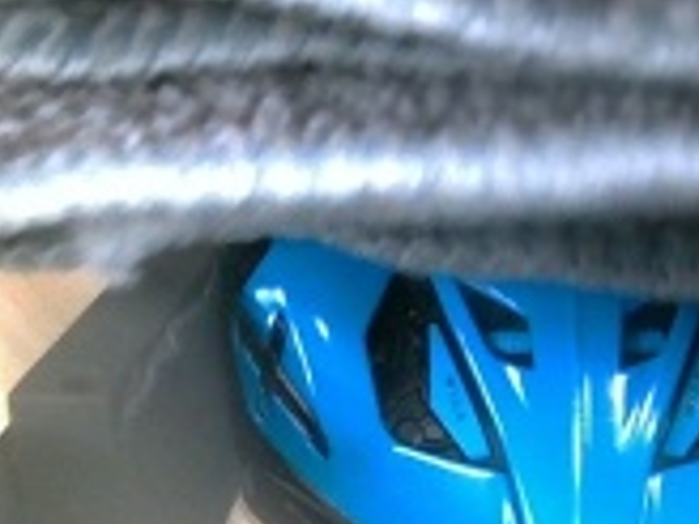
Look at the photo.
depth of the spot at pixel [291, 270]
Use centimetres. around 8 centimetres
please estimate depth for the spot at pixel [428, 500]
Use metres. around 0.08 metres
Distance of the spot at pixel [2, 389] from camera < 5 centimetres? no
